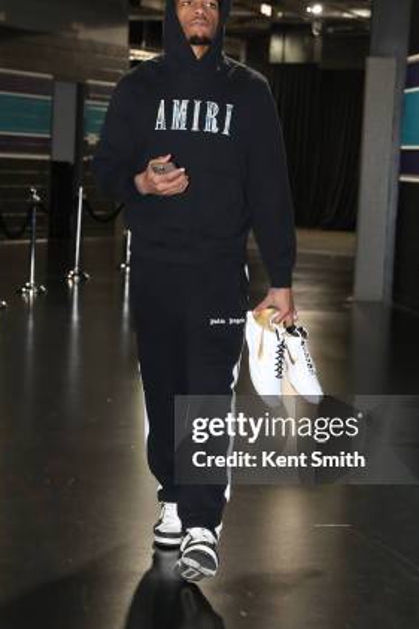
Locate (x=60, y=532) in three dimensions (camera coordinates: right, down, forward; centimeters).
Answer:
(-48, 70, 369)

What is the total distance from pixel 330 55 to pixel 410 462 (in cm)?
1908

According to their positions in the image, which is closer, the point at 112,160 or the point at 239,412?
the point at 112,160

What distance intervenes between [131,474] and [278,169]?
1603mm

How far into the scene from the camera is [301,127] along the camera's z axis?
2386cm

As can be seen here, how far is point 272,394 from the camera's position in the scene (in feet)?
11.2

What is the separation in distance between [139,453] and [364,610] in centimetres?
177

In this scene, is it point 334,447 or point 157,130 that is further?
point 334,447

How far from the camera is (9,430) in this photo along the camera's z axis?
5047 mm

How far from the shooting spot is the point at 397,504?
13.6 ft

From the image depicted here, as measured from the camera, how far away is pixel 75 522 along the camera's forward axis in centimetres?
380

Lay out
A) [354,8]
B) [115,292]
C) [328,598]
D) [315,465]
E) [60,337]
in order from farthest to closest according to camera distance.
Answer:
[354,8]
[115,292]
[60,337]
[315,465]
[328,598]

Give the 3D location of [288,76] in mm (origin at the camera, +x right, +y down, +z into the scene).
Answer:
(1652, -4975, 23568)

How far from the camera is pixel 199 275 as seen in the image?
3.23 m

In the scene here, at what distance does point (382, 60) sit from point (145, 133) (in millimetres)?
7242

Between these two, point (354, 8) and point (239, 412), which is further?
point (354, 8)

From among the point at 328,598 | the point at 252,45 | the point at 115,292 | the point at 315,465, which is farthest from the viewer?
the point at 252,45

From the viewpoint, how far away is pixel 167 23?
11.0ft

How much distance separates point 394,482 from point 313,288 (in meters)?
7.12

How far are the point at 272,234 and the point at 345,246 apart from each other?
15.2 metres

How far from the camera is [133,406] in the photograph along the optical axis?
561 centimetres

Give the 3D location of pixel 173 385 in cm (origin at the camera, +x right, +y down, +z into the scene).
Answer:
(-11, 21, 339)

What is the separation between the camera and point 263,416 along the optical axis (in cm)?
460
